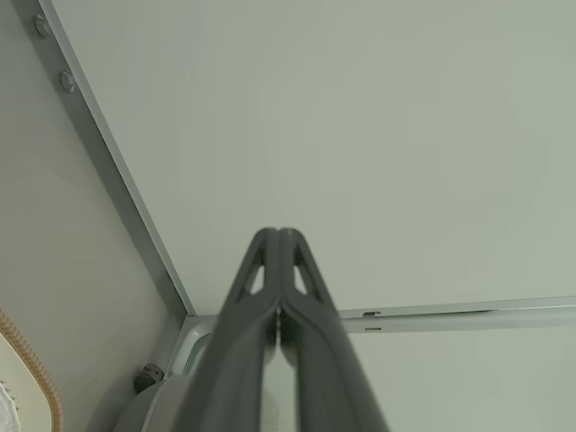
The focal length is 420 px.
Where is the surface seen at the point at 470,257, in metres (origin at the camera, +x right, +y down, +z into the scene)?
(0.335, 0.076, 0.774)

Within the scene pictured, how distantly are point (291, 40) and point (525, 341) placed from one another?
0.771m

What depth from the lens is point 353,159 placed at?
686 millimetres

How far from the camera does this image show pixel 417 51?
581 millimetres

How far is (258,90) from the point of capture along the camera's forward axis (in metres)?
0.635

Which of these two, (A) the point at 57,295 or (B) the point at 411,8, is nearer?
(B) the point at 411,8

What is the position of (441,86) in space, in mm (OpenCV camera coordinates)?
(221, -187, 604)

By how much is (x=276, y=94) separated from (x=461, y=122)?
28.2 cm

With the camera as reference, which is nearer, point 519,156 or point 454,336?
point 519,156

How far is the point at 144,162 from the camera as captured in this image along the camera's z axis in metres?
0.729

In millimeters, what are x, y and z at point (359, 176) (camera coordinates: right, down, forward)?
(119, -67, 703)

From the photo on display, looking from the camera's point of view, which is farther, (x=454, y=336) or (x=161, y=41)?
(x=454, y=336)

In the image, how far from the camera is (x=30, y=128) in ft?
2.050

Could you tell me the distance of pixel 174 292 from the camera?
1013 mm

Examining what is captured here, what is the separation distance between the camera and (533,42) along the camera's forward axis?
55.3 centimetres

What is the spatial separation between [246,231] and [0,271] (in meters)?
0.405

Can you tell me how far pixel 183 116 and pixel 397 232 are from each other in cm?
42.6

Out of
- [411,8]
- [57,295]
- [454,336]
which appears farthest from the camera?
[454,336]

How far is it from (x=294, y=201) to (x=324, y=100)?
0.628 feet

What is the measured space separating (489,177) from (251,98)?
0.400 m

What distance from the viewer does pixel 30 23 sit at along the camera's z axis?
0.643 metres

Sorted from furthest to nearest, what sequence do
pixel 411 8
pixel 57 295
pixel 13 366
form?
1. pixel 57 295
2. pixel 411 8
3. pixel 13 366

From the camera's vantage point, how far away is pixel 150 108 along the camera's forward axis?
67.0 centimetres
